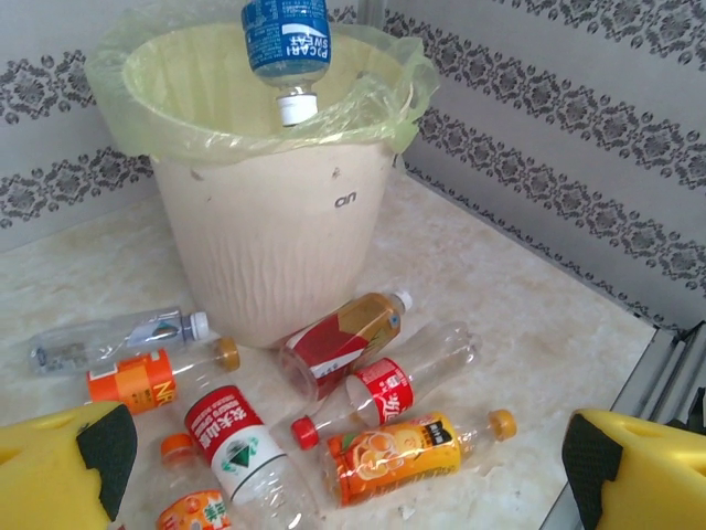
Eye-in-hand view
Side of the bag-lined bin near <277, 244> the gripper is on (as seen in the image): right
In the image, the sideways direction away from the red-brown tea bottle near <337, 337> for the gripper is right.
Sliding the bag-lined bin near <277, 244> over to the red-brown tea bottle near <337, 337> would move it in the image in this vertical direction: down.
